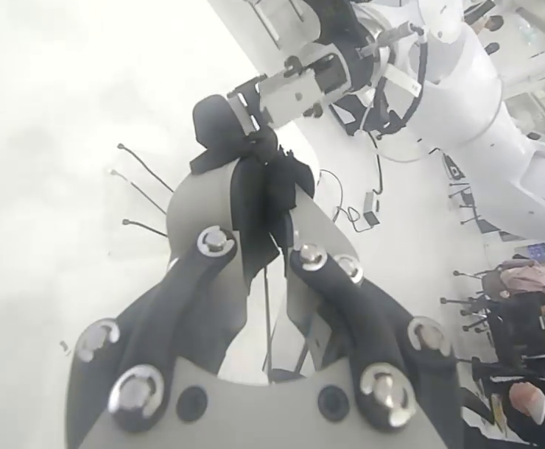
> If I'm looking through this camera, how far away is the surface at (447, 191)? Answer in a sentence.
The photo places the surface at (447, 191) at a depth of 420.1 cm.
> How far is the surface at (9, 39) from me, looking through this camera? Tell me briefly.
The surface at (9, 39) sits 27.9 cm from the camera.
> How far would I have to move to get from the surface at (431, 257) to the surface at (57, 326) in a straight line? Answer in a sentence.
The distance separating the surface at (431, 257) and the surface at (57, 326) is roughly 338.2 cm.
